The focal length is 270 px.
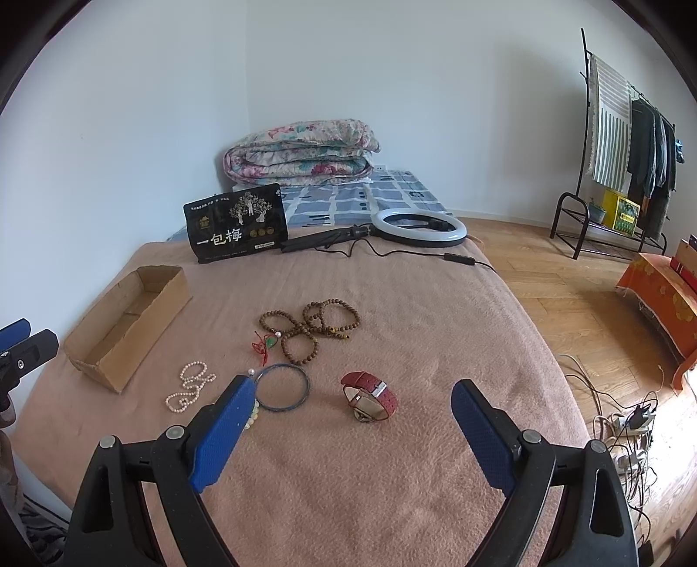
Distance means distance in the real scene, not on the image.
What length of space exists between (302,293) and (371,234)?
275mm

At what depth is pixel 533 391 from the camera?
0.272 metres

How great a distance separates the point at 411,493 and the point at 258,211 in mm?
583

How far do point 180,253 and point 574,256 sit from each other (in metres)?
2.004

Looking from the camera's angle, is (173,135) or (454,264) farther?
(173,135)

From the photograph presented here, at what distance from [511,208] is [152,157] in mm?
2108

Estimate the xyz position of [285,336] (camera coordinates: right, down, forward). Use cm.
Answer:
(-9.2, 4.6, 36.5)

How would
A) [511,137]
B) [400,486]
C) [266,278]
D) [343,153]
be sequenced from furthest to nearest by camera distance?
1. [511,137]
2. [343,153]
3. [266,278]
4. [400,486]

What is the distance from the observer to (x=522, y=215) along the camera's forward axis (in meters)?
1.635

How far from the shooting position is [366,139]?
103.3cm

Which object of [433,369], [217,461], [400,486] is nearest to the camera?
[217,461]

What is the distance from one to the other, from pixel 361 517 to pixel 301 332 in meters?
0.256

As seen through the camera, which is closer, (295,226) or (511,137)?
(295,226)

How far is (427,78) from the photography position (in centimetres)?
115.4

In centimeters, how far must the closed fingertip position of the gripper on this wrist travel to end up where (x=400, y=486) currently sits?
16.1

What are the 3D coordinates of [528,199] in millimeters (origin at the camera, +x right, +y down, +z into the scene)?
(1306, -763, 1554)

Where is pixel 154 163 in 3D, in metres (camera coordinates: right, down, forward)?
(-0.683, -0.487, 0.653)

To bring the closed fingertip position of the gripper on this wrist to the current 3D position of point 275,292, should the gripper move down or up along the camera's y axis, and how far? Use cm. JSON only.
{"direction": "up", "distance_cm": 5.5}

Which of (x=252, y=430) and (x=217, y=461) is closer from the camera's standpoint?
(x=217, y=461)

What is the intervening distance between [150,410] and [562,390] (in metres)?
0.552

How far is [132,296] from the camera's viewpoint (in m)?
0.435

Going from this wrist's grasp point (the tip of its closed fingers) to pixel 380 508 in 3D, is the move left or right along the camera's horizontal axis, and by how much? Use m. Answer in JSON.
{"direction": "right", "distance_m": 0.025}

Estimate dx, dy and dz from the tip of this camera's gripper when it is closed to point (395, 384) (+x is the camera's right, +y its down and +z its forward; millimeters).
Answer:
(51, 59, 173)

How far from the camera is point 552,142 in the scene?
4.109ft

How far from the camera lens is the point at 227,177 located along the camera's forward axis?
1.196m

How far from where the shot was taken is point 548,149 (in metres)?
1.295

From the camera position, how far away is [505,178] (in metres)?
1.492
